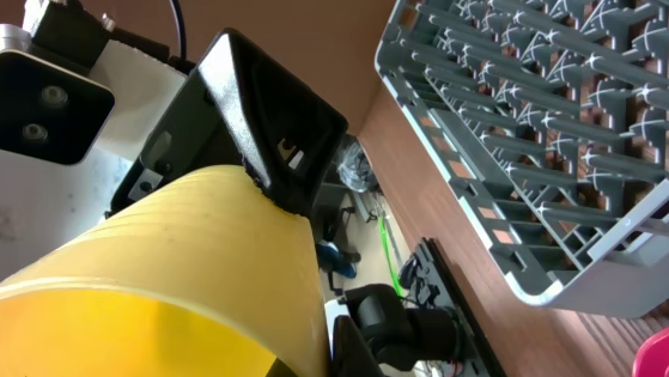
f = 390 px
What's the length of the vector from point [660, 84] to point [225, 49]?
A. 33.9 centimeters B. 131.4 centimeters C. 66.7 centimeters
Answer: A
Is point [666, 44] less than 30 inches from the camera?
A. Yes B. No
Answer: A
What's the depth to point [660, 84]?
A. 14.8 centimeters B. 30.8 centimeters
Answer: B
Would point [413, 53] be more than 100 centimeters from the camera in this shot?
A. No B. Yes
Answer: A
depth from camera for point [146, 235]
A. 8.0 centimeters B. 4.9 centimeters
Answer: A
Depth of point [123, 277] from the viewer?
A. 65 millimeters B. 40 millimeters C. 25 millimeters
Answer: A
